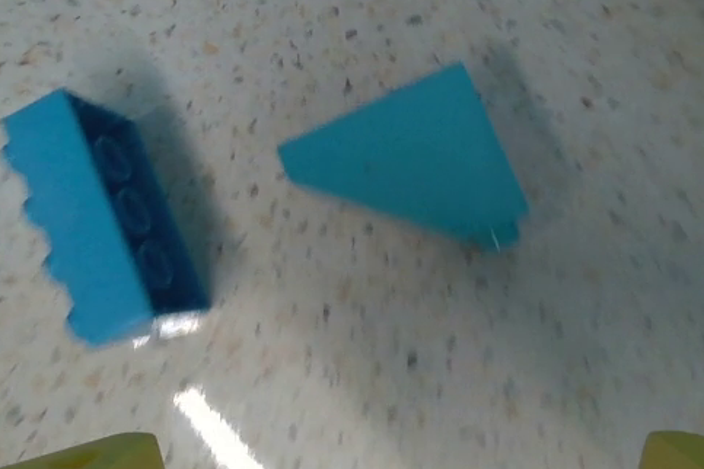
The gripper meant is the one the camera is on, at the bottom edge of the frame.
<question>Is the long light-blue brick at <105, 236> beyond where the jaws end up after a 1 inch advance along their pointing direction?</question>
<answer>yes</answer>
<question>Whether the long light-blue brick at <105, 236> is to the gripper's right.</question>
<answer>no</answer>
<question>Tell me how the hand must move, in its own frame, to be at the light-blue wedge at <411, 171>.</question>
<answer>right by 0.3 centimetres; up by 3.1 centimetres; forward by 5.6 centimetres</answer>
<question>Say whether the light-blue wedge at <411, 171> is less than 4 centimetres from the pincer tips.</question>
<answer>no</answer>
